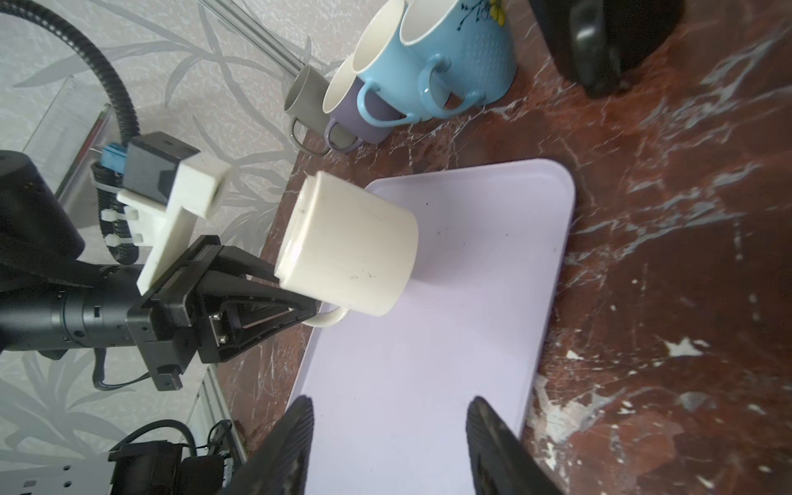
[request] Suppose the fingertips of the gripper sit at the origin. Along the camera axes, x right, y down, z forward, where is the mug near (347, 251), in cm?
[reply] (-2.3, -4.9, 8.4)
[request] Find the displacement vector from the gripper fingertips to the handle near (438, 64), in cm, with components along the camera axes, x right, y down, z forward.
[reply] (4.6, -19.9, 14.4)
